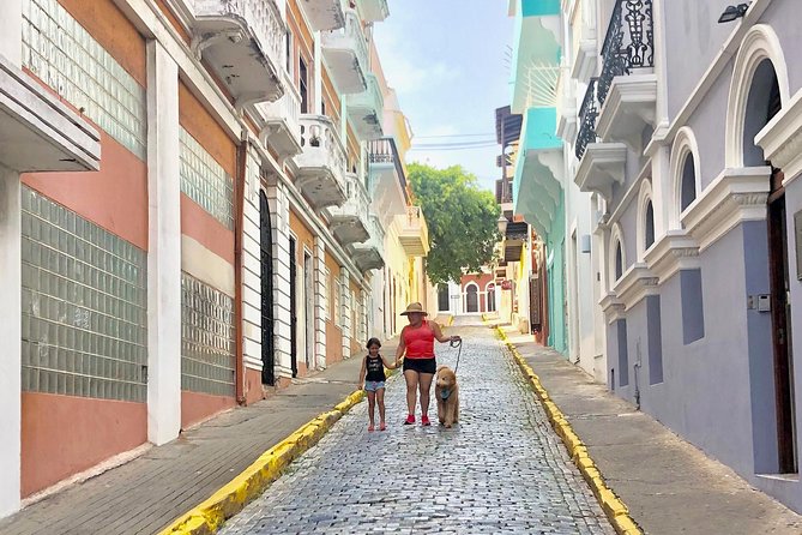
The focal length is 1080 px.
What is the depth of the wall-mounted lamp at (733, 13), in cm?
790.2
